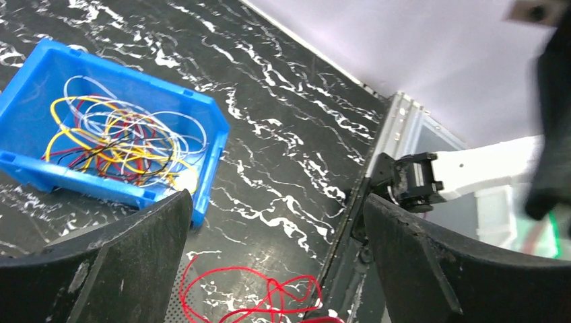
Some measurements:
When the gripper slides sideways to push the grey perforated spool seen at (195, 301), which side of the gripper leads, right or left, from the camera's view?
A) left
B) right
Answer: A) left
If the gripper pulled the grey perforated spool seen at (195, 301) sideways toward itself, which way would the grey perforated spool seen at (195, 301) slide, right or left, from the camera's view?
A) right
B) left
Answer: A) right
